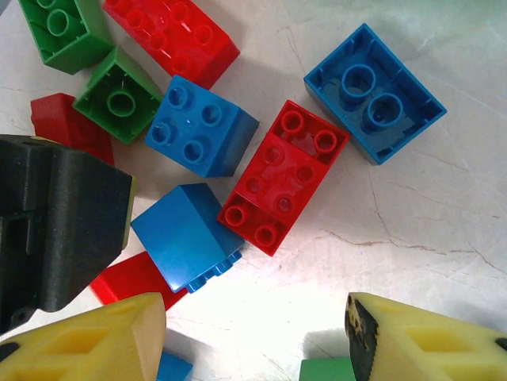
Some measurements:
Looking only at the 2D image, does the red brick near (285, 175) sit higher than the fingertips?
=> Yes.
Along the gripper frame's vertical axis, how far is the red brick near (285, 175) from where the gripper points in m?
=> 0.019 m up.
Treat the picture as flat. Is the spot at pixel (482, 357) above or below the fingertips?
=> Below.
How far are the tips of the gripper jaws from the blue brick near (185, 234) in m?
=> 0.055 m.
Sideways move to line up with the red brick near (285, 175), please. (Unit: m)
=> 0.014 m to the right.
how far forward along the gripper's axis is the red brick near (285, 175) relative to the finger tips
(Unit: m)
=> 0.058 m.
